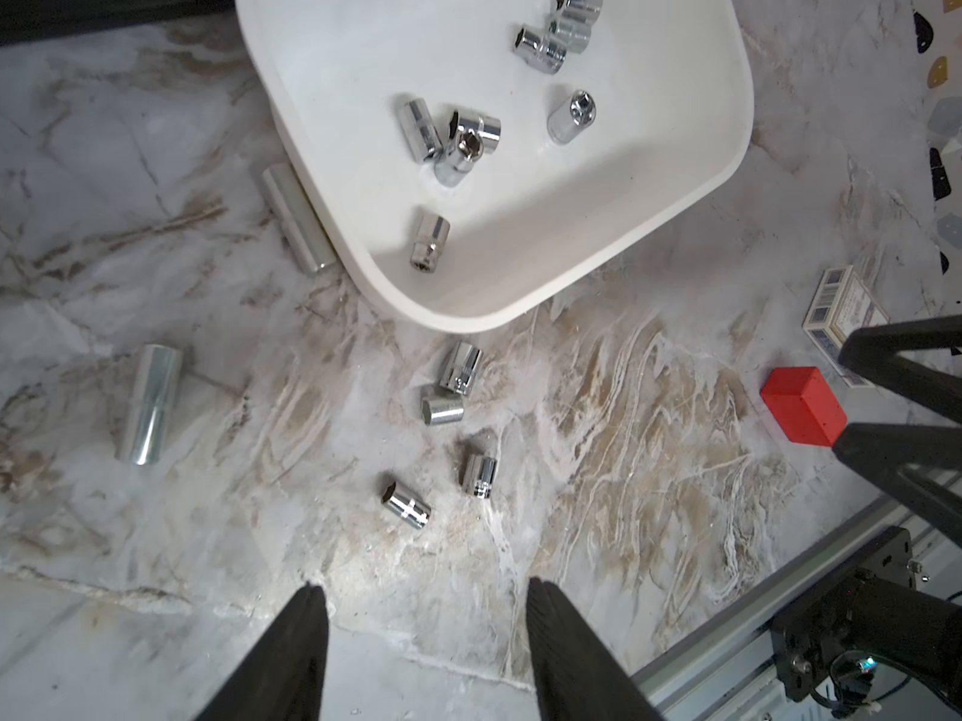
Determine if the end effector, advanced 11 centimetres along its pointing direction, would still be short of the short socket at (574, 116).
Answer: yes
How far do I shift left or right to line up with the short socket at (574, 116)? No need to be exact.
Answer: right 8 centimetres
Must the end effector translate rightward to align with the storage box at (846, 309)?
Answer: yes
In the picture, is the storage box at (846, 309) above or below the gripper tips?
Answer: above
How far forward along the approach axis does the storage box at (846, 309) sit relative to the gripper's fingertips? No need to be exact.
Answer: 26 centimetres
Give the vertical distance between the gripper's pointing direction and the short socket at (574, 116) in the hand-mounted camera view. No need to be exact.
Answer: up 11 centimetres
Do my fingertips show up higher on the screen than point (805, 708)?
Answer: yes
